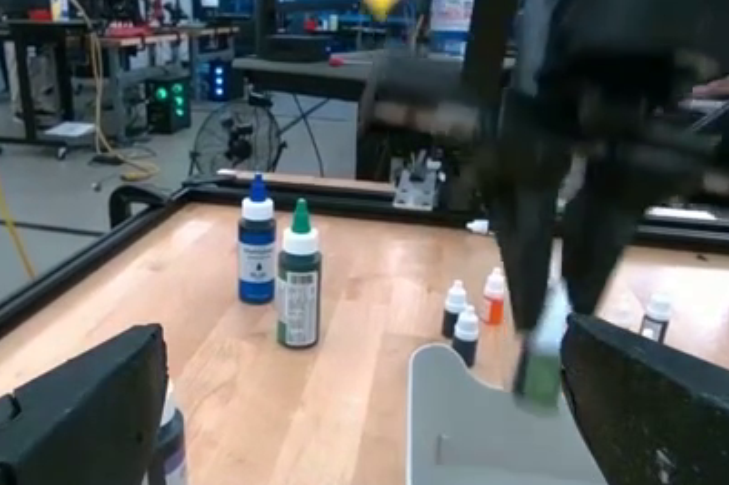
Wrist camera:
What side-to-side motion aligns the claw with the small bottle @ (257, 213) in cm? Roughly is fine. Digits only. Positive means right. Answer: -5
How far in the gripper's pointing direction does the small bottle @ (257, 213) lie beyond the fingertips in cm? Roughly is fine. Digits only. Answer: 37
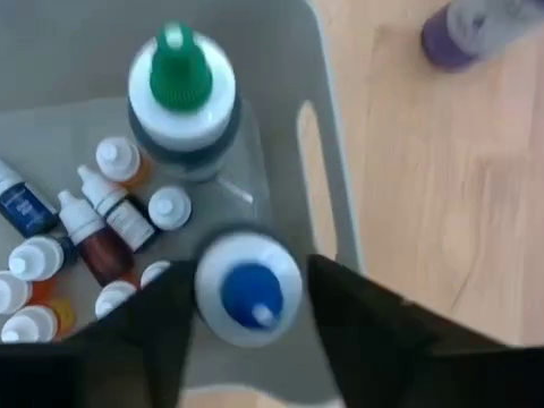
What side-to-side motion aligns the claw with the purple-capped bottle @ (473, 26) in cm? Roughly is fine. Digits only. Positive means right. Answer: 11
How far in the gripper's pointing direction does the small white-capped bottle @ (171, 205) lie beyond the fingertips in cm? Roughly is fine. Digits only. Answer: 5
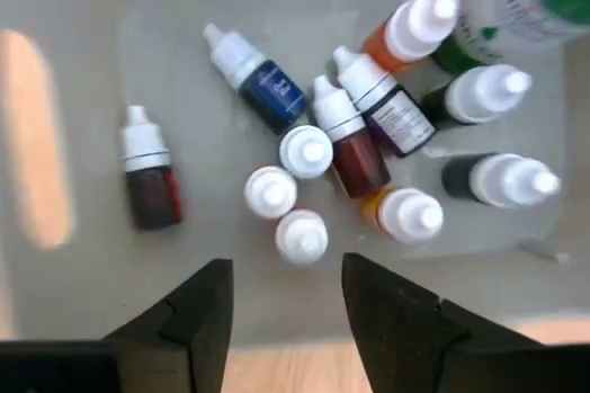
How far in the gripper's pointing direction does the small white-capped bottle @ (301, 234) lie beyond the fingertips in cm? Roughly is fine. Digits only. Answer: 1
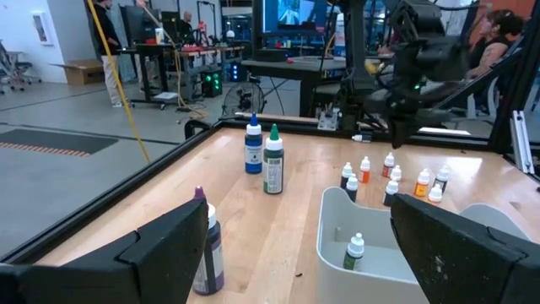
How far in the gripper's pointing direction does the cap @ (435, 193) lie beyond the fingertips in cm? Roughly is fine. Digits only. Answer: 29
